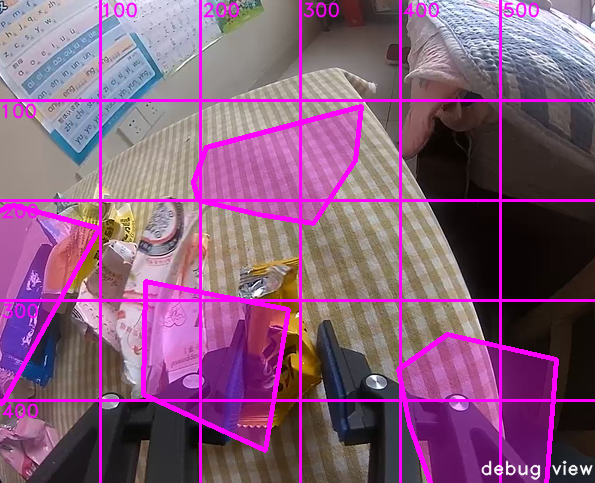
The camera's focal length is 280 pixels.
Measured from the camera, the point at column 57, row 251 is 15.0 cm away.
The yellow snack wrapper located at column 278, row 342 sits 10.1 cm from the camera.
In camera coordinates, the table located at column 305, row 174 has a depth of 18.3 cm.
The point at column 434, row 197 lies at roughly 27.9 cm from the camera.
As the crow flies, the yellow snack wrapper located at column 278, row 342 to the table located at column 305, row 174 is 11.8 cm.
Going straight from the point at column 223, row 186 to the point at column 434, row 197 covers 22.0 cm.
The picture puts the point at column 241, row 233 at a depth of 17.1 cm.
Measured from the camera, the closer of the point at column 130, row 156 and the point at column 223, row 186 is the point at column 223, row 186.
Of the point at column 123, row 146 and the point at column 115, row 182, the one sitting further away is the point at column 123, row 146.
